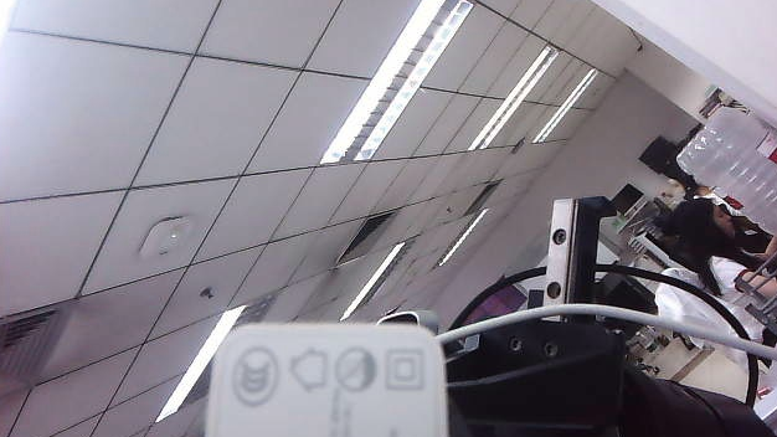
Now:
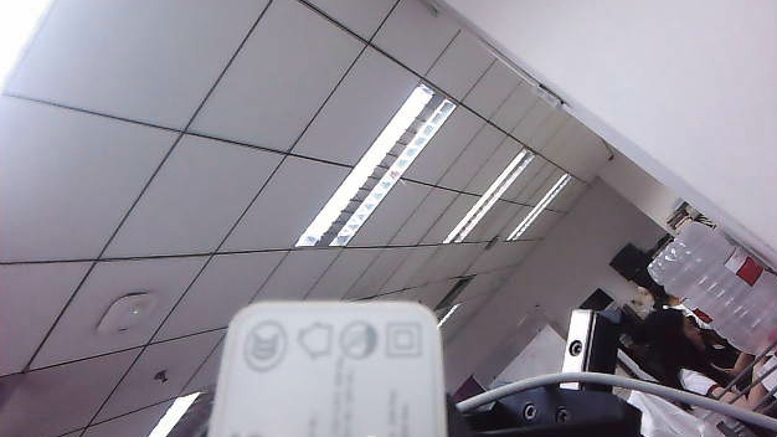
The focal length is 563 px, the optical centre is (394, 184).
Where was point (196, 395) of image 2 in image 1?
[243, 308]
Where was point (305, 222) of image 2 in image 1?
[328, 139]
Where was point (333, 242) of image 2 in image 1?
[357, 157]
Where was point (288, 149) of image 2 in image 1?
[302, 65]
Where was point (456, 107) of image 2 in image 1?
[473, 6]
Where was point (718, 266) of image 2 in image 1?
[749, 151]
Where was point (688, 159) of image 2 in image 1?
[719, 41]
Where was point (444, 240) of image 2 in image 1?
[469, 147]
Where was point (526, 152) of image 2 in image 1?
[550, 49]
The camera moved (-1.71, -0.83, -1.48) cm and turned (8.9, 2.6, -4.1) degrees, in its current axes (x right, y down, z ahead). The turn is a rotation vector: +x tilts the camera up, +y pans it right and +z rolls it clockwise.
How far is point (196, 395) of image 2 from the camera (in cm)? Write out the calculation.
In image 1: (243, 308)
Lens distortion: small
Without the rotation = (243, 308) rotated by (-8.9, -2.6, 4.1) degrees = (195, 393)
Parallax in y = 393 - 395 = -2 px, too small to triangulate
Depth ≈ 349.0 cm
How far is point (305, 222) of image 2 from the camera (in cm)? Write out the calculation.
In image 1: (328, 139)
Lens distortion: small
Without the rotation = (328, 139) rotated by (-8.9, -2.6, 4.1) degrees = (302, 221)
Parallax in x = 302 - 305 = -3 px, too small to triangulate
Depth ≈ 296.3 cm
